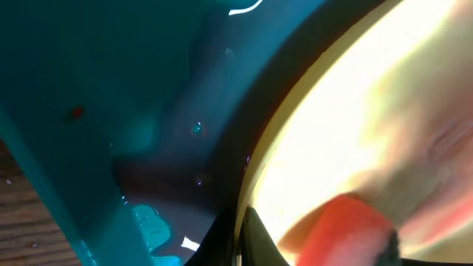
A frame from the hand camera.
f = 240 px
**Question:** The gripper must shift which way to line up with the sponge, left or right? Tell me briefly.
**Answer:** Right.

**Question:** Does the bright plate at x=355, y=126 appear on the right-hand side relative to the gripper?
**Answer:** Yes.

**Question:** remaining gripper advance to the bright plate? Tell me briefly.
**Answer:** Around 0.4 inches to go.

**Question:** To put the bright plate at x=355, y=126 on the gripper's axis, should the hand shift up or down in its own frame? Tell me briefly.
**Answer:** You'd move up.

